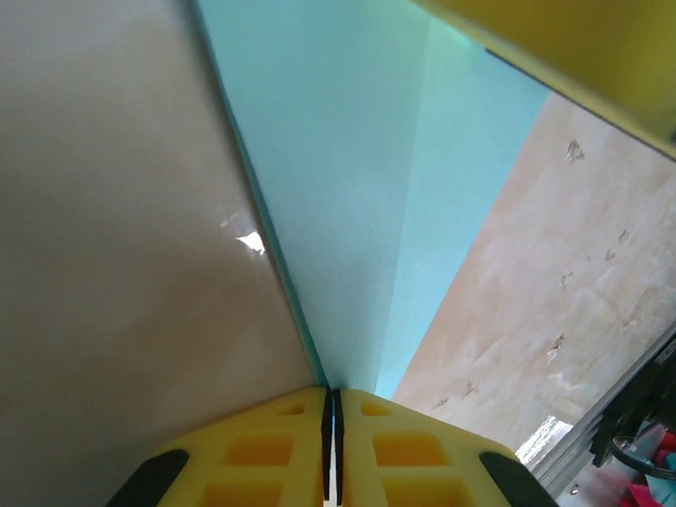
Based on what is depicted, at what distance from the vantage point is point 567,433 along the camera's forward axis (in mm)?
262

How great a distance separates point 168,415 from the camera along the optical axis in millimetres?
70

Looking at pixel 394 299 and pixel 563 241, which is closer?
pixel 394 299

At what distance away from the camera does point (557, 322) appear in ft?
0.554

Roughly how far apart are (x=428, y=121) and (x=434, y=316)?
0.169 feet

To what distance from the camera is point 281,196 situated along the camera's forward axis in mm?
66

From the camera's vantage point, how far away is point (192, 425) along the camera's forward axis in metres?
0.074

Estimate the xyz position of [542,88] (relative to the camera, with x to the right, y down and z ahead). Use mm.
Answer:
(50, -40, 98)

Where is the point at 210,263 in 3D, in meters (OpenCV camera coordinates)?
(-0.018, 0.001, 0.063)

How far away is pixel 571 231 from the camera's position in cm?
14.2

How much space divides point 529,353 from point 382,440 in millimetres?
116

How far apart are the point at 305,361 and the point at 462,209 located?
50 mm

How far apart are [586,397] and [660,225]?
0.113 m

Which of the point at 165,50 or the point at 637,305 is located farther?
the point at 637,305

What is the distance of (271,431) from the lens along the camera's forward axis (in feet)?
0.232

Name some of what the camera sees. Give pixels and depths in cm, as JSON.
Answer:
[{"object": "paper", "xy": [338, 158], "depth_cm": 7.0}]

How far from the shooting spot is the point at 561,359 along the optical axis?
192mm
